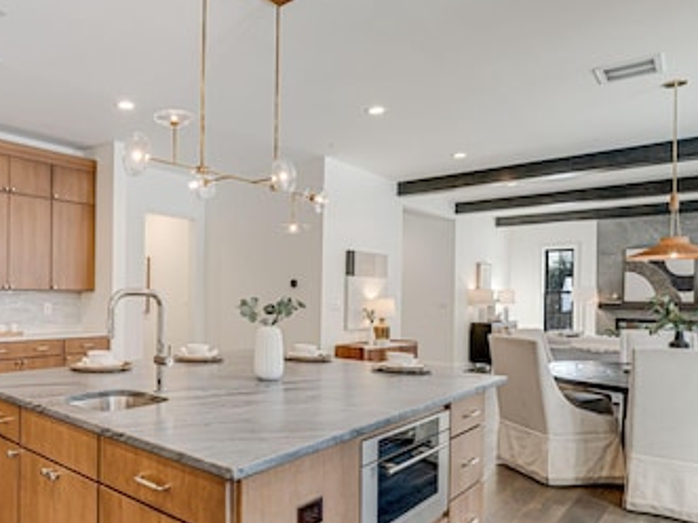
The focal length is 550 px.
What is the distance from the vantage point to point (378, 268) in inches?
284

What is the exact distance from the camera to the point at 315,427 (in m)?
1.57

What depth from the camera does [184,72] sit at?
3794 millimetres

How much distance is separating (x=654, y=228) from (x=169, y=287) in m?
8.68

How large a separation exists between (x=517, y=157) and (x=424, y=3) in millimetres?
3910

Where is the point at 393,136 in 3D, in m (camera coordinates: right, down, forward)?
(0.36, -1.19, 5.61)

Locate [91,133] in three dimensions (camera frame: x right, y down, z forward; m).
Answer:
(-2.49, -1.23, 4.99)

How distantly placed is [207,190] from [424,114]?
261cm

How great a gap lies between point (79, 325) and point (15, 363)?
1102mm

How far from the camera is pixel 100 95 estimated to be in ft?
13.3

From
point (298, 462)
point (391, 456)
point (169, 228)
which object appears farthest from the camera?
point (169, 228)

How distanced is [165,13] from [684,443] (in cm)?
372

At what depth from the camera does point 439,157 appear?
21.4ft

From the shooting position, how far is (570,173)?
22.4 ft

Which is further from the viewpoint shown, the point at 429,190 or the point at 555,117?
the point at 429,190

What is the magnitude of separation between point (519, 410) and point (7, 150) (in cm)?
474

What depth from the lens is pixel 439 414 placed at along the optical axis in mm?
2227

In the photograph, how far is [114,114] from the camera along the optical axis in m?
4.51

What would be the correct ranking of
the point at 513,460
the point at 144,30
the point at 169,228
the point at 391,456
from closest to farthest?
the point at 391,456, the point at 144,30, the point at 513,460, the point at 169,228

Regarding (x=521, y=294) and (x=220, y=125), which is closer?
(x=220, y=125)

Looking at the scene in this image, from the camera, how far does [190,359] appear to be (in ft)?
9.58

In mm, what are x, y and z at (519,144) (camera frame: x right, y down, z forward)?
(1636, -1159, 6169)

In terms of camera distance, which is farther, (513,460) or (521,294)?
(521,294)
